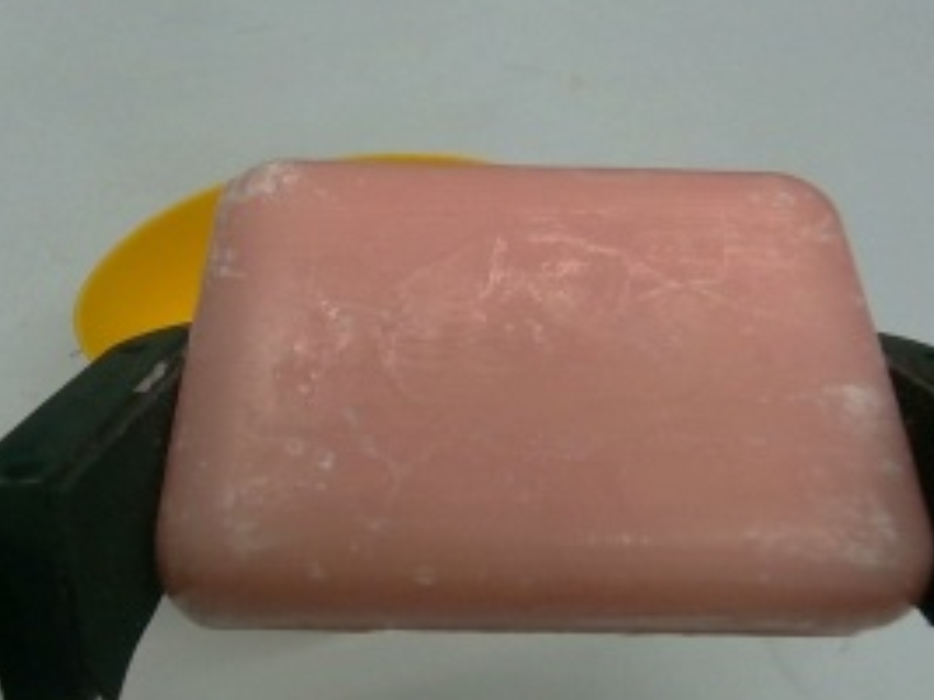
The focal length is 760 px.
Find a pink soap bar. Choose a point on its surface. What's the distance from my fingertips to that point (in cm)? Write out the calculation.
Where the fingertips would meet: at (509, 373), depth ≈ 11.4 cm
Pink soap bar: at (540, 425), depth ≈ 7.3 cm
Ahead = object depth − fingertip depth = 7.3 − 11.4 = -4.1 cm
Right of the fingertips ≈ 0.0 cm
Down from the fingertips ≈ 0.2 cm
Distance = √(ahead² + right² + down²) = √((-4.1)² + 0.0² + 0.2²) = 4.1 cm
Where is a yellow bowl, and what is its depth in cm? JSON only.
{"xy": [141, 285], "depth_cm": 18.0}
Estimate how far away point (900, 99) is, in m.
0.315
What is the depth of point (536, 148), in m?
0.283
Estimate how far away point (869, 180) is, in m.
0.286
